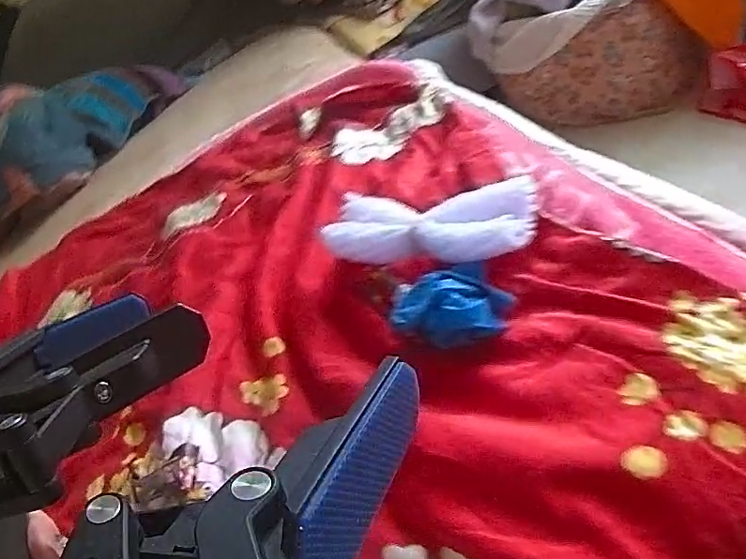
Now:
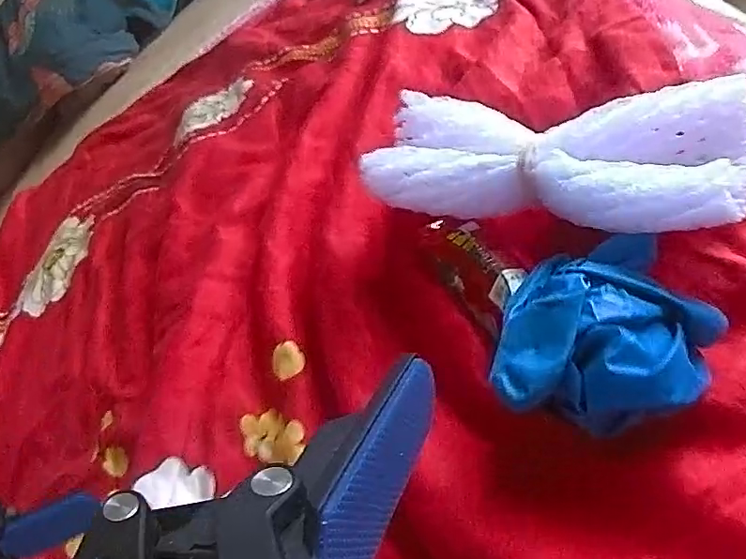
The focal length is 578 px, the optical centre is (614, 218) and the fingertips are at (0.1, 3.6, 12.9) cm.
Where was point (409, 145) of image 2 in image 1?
[347, 224]
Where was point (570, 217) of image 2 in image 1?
[434, 255]
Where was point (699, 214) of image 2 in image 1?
[495, 244]
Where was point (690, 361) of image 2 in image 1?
[491, 312]
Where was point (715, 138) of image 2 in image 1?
[508, 207]
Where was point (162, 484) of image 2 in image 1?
[184, 423]
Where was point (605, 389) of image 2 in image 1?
[444, 319]
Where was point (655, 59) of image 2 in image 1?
[494, 174]
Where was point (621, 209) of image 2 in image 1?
[459, 246]
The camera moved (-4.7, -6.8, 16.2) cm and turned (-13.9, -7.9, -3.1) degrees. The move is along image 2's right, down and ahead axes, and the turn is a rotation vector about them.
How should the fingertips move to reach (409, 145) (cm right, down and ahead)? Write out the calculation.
In image 1: (347, 224)
Lens distortion: noticeable, but triangulation still works here
Corrected for the turn = (347, 224) rotated by (13.9, 7.9, 3.1) degrees = (436, 72)
Parallax in y = 72 - 145 = -73 px
Pixels from centre = 72 - 218 = -146 px
Depth = (focal length * move down - pixels from centre * move ahead) / parallax = (578 * (-6.8) - (-146) * 16.2) / (-73) = (-3930.4 - (-2365.2)) / (-73) = -1565.2 / (-73) = 21.4 cm
Right of the camera: about -8.0 cm
Down from the camera: about -2.8 cm
Offset = (right, down, depth) - fingertips = (-8.0, -2.8, 21.4) - (0.1, 3.6, 12.9) = (-8.1, -6.4, 8.5) cm
Would closing now pinch that exact spot? no
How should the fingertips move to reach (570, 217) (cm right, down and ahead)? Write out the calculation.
In image 1: (434, 255)
Lens distortion: small
Corrected for the turn = (434, 255) rotated by (13.9, 7.9, 3.1) degrees = (519, 107)
Parallax in y = 107 - 217 = -110 px
Pixels from centre = 107 - 218 = -111 px
Depth = (focal length * move down - pixels from centre * move ahead) / parallax = (578 * (-6.8) - (-111) * 16.2) / (-110) = (-3930.4 - (-1798.2)) / (-110) = -2132.2 / (-110) = 19.4 cm
Right of the camera = (x - centre x) * depth / focal length = (570 - 614) * 19.4 / 578 = -1.5 cm
Down from the camera = (y - centre y) * depth / focal length = (217 - 218) * 19.4 / 578 = 0.0 cm
Offset = (right, down, depth) - fingertips = (-1.5, 0.0, 19.4) - (0.1, 3.6, 12.9) = (-1.6, -3.6, 6.5) cm
Would closing now pinch that exact spot? no
